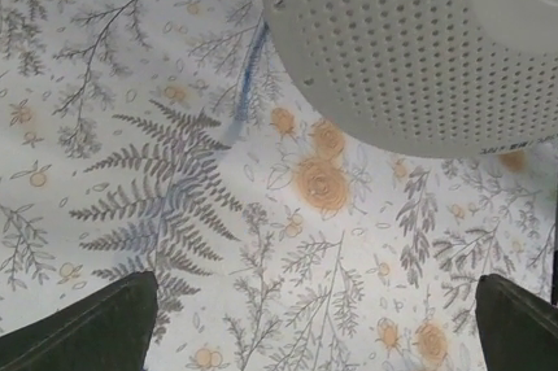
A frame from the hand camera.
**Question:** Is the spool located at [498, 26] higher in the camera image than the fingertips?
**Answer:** yes

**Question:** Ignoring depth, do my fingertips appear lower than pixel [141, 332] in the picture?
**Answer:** no

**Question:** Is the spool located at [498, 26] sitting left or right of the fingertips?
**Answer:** right

